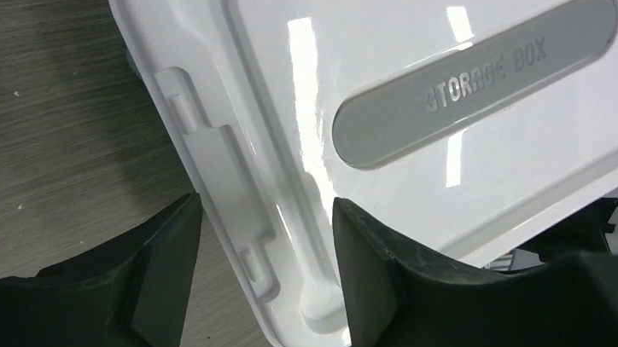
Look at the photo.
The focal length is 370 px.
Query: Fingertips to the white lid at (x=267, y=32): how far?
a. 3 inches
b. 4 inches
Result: a
